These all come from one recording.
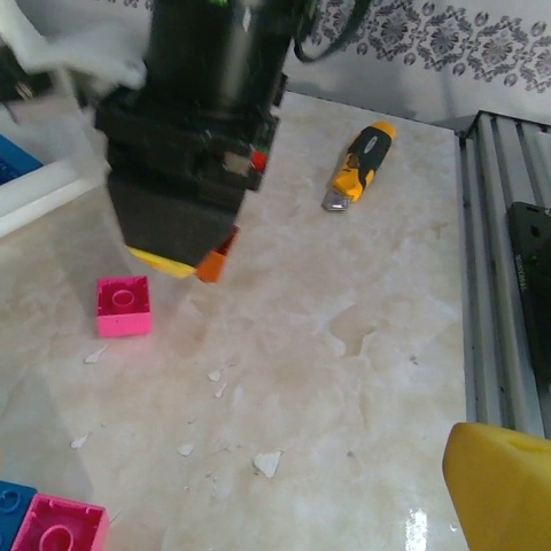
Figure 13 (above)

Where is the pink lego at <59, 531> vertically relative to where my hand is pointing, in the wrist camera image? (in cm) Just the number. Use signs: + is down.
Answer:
10.1
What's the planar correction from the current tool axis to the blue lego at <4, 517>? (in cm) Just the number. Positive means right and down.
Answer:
-8.9, 9.8
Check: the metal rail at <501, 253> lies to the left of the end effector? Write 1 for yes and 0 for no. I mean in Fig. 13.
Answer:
0
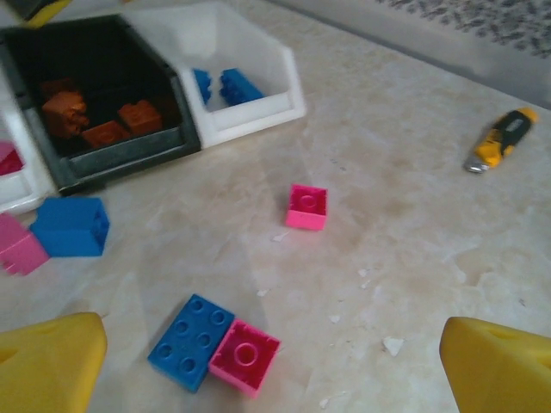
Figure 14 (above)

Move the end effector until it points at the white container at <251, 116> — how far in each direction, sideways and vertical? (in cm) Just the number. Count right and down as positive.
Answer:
-2.1, -0.9
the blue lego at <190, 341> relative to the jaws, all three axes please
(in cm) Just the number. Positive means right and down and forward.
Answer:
-4.8, 8.7, 7.6
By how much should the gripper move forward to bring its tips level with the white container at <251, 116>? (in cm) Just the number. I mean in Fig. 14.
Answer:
26.4
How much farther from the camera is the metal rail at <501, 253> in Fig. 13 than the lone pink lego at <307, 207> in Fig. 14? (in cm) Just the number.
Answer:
8.6
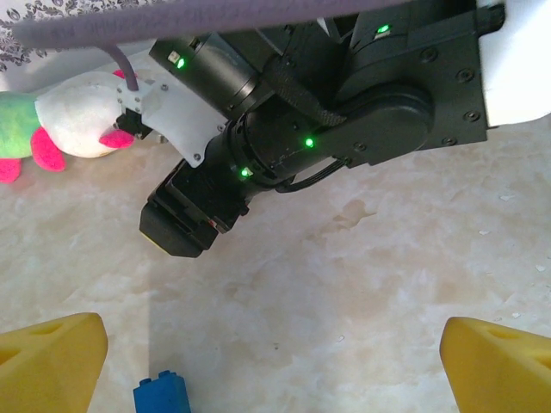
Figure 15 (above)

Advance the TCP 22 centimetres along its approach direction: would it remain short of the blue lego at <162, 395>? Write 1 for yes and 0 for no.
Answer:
0
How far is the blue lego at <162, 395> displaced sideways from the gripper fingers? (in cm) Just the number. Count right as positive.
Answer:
-8.4
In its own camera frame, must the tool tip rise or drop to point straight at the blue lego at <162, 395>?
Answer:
down
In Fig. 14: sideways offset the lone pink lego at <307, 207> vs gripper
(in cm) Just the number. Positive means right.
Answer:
2.9
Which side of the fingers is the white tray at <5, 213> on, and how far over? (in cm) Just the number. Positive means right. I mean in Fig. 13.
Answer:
-14.2
